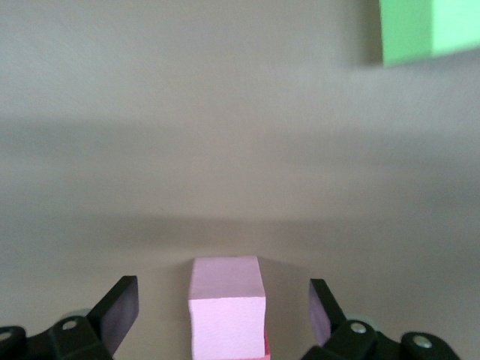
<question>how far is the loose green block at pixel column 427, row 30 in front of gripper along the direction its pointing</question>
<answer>approx. 0.041 metres</answer>
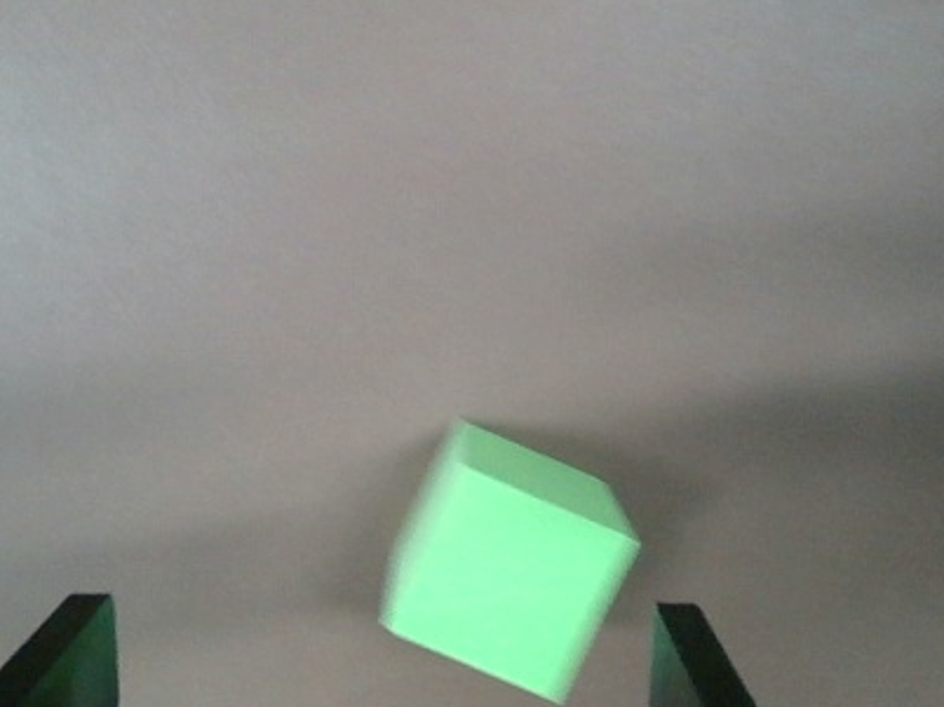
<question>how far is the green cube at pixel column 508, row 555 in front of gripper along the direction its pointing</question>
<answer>approx. 0.119 metres</answer>
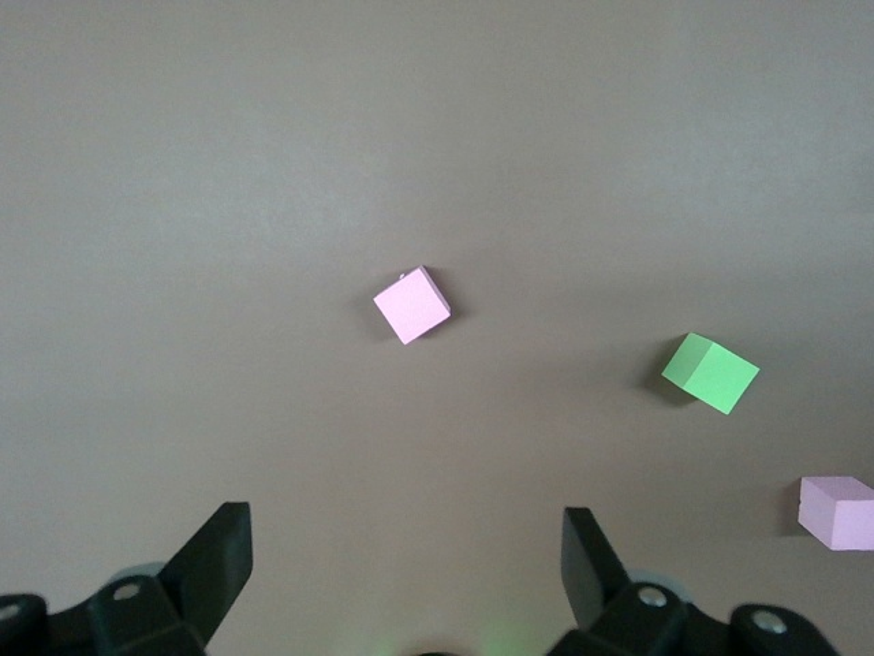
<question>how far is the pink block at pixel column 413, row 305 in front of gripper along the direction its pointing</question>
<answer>approx. 0.402 metres</answer>
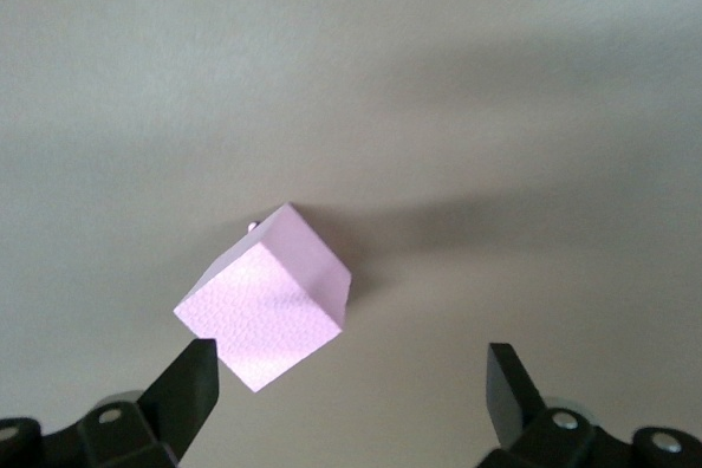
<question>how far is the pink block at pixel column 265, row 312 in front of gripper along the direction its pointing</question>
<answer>approx. 0.055 metres</answer>
